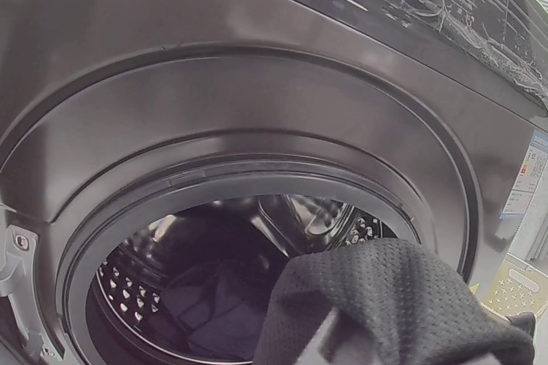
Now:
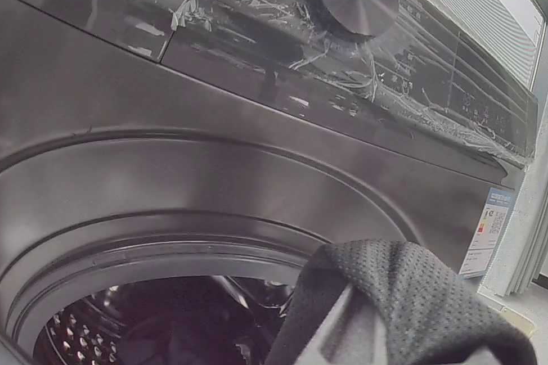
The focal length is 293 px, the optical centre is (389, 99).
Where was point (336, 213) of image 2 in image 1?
[402, 139]
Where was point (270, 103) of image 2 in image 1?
[352, 25]
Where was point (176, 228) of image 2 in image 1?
[256, 147]
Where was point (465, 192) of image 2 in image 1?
[514, 129]
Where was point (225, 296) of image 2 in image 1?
[267, 244]
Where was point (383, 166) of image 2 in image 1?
[446, 94]
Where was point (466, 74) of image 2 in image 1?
[517, 16]
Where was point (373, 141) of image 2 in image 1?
[438, 69]
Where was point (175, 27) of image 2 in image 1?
out of view
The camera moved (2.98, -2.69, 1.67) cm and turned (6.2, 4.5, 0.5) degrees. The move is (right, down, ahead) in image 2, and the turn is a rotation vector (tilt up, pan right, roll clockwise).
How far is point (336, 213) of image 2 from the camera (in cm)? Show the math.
In image 1: (402, 139)
Lens distortion: too large to triangulate
Depth by eye ≈ 19.5 cm
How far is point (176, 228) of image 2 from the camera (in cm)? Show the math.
In image 1: (256, 147)
Lens distortion: too large to triangulate
Depth by eye ≈ 13.5 cm
